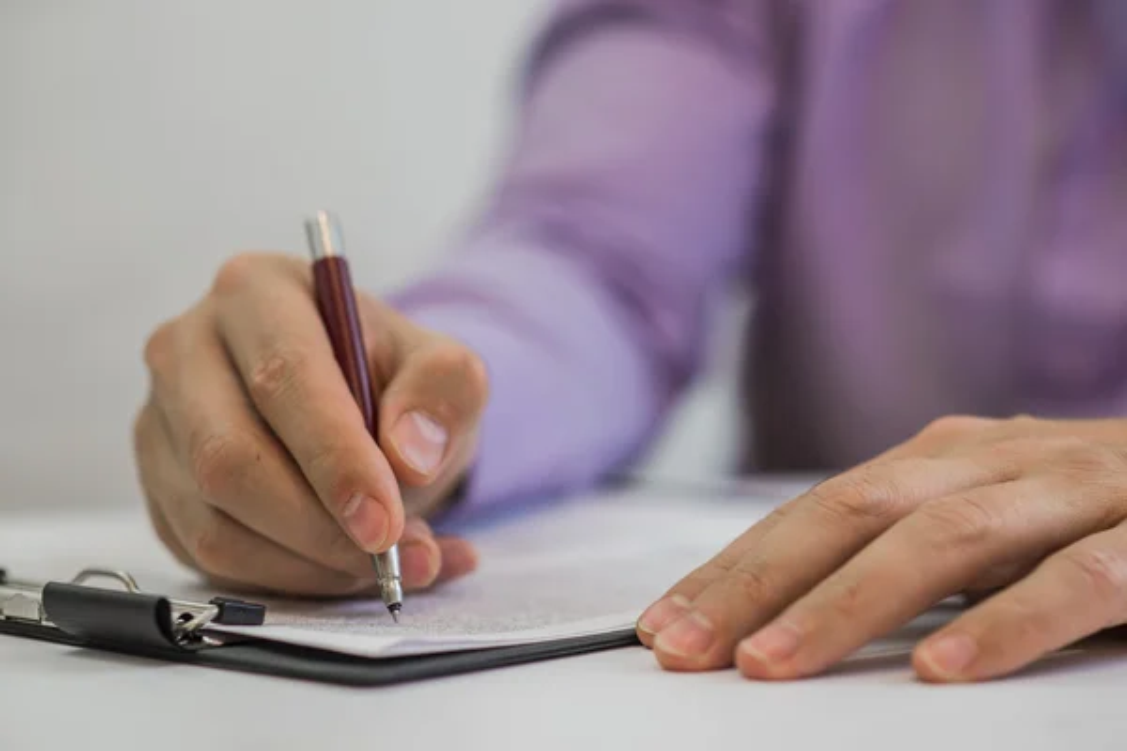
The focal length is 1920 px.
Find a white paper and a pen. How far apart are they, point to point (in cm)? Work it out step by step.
White paper: at (528, 582), depth ≈ 66.0 cm
Pen: at (348, 357), depth ≈ 64.4 cm
Gap in the image plane ≈ 9.8 cm
Depth gap = 66.0 - 64.4 = 1.6 cm
Total distance = sqrt(gap in the image plane^2 + depth gap^2) = sqrt(9.8^2 + 1.6^2) = 9.9 cm
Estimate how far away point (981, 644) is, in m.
0.509
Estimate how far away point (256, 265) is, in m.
0.696
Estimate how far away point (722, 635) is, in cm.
53.0
